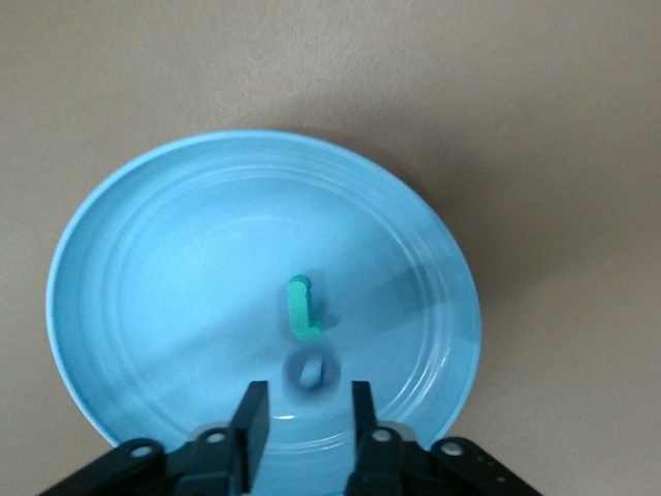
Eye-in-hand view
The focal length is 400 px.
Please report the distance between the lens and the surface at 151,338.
approximately 8.0 in
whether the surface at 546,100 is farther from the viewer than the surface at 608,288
no
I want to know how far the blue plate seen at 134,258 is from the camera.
approximately 7.4 in
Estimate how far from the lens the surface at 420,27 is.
approximately 6.5 in
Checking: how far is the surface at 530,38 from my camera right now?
approximately 6.5 in
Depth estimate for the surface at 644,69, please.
approximately 6.7 in
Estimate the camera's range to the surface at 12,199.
approximately 7.5 in
